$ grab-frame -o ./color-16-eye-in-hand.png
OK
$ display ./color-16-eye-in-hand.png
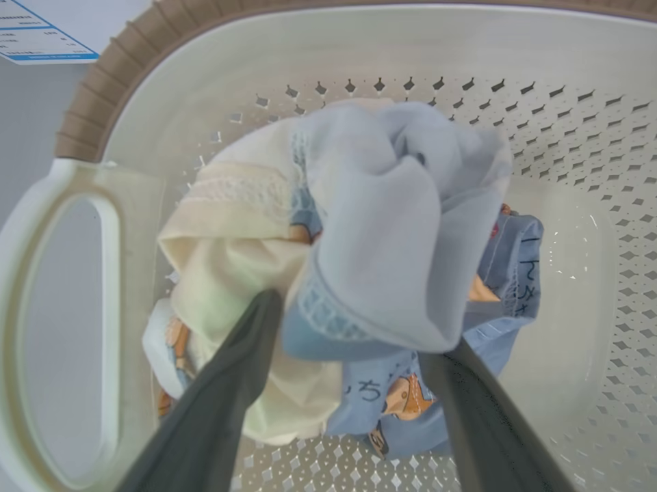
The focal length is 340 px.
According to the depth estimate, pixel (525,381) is 222 millimeters from the camera.
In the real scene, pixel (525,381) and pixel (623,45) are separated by 204 millimeters, point to point.
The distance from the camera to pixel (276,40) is 107 millimeters.
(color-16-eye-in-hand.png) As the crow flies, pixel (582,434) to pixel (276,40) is 268 millimeters.
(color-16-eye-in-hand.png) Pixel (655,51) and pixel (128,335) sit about 203 millimeters from each other.
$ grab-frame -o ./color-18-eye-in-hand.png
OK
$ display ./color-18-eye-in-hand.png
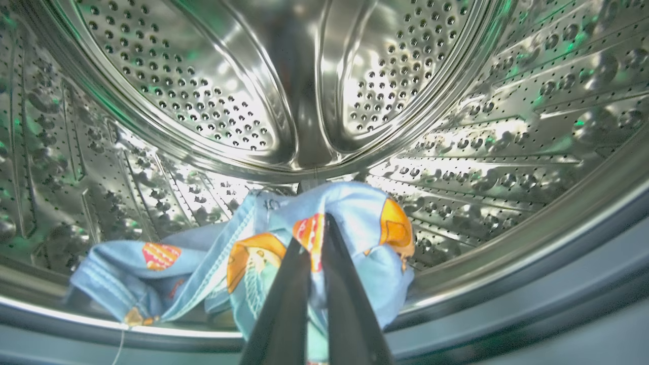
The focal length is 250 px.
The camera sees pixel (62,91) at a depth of 257 millimeters.
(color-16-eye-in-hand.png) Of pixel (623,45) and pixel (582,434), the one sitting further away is pixel (582,434).
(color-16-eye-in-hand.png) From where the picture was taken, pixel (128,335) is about 122 millimeters away.
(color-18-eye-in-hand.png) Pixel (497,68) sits 266 millimeters from the camera.
